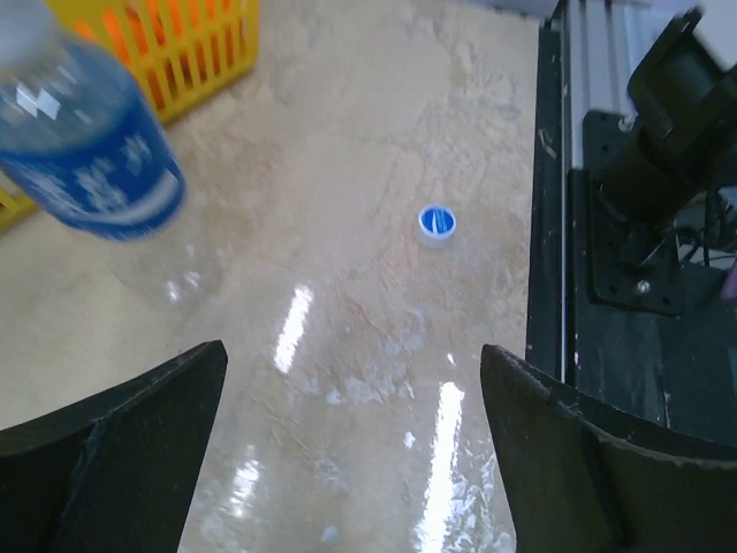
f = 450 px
Input: If the labelled bottle at column 85, row 149 were mistakenly moved to exactly where the cap at column 435, row 219 is, would it shift to the right or left?
Output: right
Input: If a depth map placed the cap at column 435, row 219 at the distance where the labelled bottle at column 85, row 149 really is, would the mapped distance for the cap at column 435, row 219 be too low or too high?
Output: too low
Input: In a mirror-image copy of this photo, is the cap at column 435, row 219 to the left or right of the labelled bottle at column 85, row 149?
Output: left
